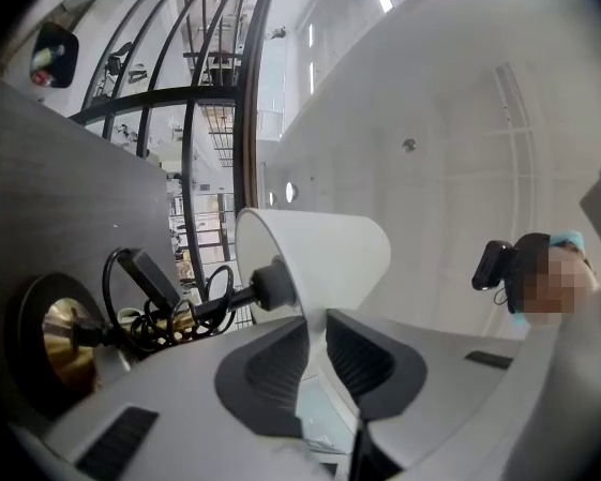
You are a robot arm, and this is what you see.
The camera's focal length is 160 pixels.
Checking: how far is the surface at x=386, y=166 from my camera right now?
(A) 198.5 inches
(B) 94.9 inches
B
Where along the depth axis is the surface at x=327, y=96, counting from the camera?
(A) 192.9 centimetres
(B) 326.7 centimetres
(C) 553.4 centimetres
A
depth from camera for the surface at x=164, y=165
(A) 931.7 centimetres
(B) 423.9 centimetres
B
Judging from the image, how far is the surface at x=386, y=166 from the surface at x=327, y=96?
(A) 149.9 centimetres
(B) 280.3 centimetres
A
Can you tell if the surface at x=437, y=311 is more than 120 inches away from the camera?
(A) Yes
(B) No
B
